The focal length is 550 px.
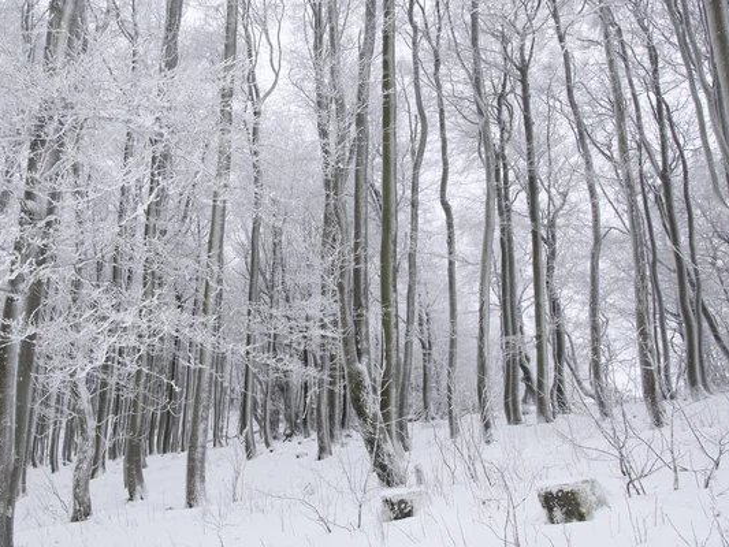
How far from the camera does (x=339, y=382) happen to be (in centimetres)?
1552

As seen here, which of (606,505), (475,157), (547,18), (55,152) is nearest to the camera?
(606,505)

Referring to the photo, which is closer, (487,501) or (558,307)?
(487,501)

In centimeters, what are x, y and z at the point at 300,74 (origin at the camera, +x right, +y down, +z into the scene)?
(-129, -400, 1098)

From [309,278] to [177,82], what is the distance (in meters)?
9.66

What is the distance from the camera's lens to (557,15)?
11.9m

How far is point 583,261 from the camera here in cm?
1948

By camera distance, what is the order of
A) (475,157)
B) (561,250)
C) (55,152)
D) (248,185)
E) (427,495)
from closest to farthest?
(427,495), (55,152), (248,185), (475,157), (561,250)

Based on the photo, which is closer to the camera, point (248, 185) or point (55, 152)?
point (55, 152)

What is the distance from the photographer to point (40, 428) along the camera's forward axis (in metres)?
24.0

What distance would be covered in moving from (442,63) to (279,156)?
15.3 ft

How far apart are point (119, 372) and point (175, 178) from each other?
9.47m

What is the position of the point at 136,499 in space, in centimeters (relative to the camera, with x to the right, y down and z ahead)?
(-465, 461, 1112)

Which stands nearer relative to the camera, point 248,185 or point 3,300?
point 3,300

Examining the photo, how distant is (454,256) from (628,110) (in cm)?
567

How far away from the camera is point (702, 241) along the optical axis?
17.2 meters

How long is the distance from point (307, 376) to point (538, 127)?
991cm

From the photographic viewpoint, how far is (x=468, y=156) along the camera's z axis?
52.2ft

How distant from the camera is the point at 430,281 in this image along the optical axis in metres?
21.8

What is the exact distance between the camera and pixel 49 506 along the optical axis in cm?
1080

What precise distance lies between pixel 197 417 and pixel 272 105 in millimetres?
7432

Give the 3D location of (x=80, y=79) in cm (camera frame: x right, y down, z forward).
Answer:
(-247, -168, 473)

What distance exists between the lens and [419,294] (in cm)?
2084
